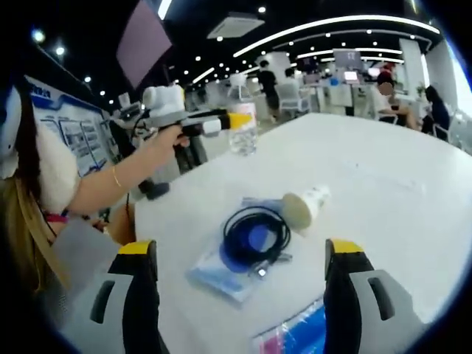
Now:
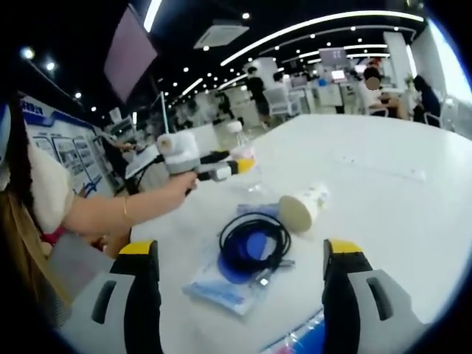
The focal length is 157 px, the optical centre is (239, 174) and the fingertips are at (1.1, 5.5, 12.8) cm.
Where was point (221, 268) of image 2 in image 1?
[223, 256]
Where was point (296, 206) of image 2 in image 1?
[298, 203]
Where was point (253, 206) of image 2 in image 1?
[257, 200]
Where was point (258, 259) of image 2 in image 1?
[259, 250]
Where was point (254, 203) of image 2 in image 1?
[258, 197]
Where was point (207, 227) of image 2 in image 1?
[212, 217]
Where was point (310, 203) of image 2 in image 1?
[312, 202]
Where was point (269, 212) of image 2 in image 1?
[272, 207]
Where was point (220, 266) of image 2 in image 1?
[222, 255]
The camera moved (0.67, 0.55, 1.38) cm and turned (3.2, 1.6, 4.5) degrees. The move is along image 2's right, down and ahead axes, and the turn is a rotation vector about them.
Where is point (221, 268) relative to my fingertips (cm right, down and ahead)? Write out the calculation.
In image 1: (223, 256)
Lens distortion: too large to triangulate
Depth by eye ≈ 21.8 cm
Right of the camera ≈ -2.9 cm
Down from the camera ≈ 15.1 cm
From the fingertips = (right, down, depth) − fingertips = (-2.9, 15.1, 21.8) − (1.1, 5.5, 12.8) = (-4.0, 9.6, 9.0) cm
Would the fingertips close on that exact spot? no
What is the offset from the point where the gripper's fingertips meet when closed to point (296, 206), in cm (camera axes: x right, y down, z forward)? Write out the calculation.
In image 1: (298, 203)
Lens distortion: small
Corrected for the turn = (298, 203) rotated by (-3.2, -1.6, -4.5) degrees = (296, 207)
Shift in y = 207 − 206 = 1 px, too small to triangulate
Depth by eye ≈ 22.7 cm
Right of the camera ≈ 8.7 cm
Down from the camera ≈ 4.9 cm
From the fingertips = (right, down, depth) − fingertips = (8.7, 4.9, 22.7) − (1.1, 5.5, 12.8) = (7.6, -0.6, 9.9) cm
Would the fingertips close on that exact spot? no
